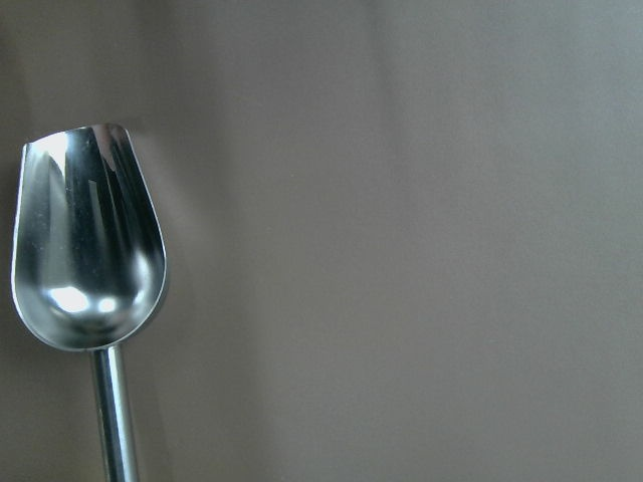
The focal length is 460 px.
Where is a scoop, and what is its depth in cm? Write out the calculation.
Position in the image: (87, 265)
Endpoints: (15, 302), (159, 302)
Apparent size = 159 − 15 = 144 px
True size ≈ 8.7 cm
Depth = focal length × true size ÷ apparent size = 460 × 8.7 ÷ 144 = 27.8 cm
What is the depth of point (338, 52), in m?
0.318
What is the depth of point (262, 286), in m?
0.328
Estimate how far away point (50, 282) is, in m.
0.296
